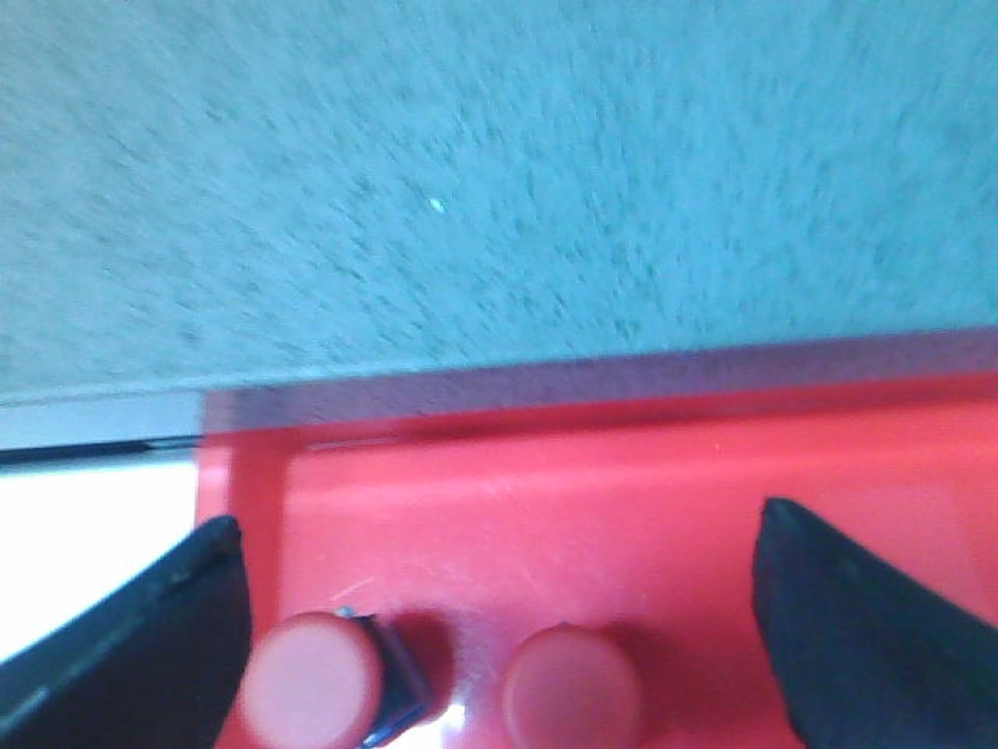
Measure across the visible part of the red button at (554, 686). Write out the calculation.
Physical size: about 3.4 cm
Edge pixels: (502, 686), (640, 686)
Size in pixels = 640 - 502 = 138 px
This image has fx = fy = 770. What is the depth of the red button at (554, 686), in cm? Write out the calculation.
Depth = focal length * physical size / size in pixels = 770 * 3.4 / 138 = 19.0 cm
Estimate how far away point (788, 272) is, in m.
0.21
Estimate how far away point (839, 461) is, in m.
0.28
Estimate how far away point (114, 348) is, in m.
0.22
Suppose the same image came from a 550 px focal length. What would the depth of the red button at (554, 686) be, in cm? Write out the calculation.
Depth = focal length * physical size / size in pixels = 550 * 3.4 / 138 = 13.6 cm
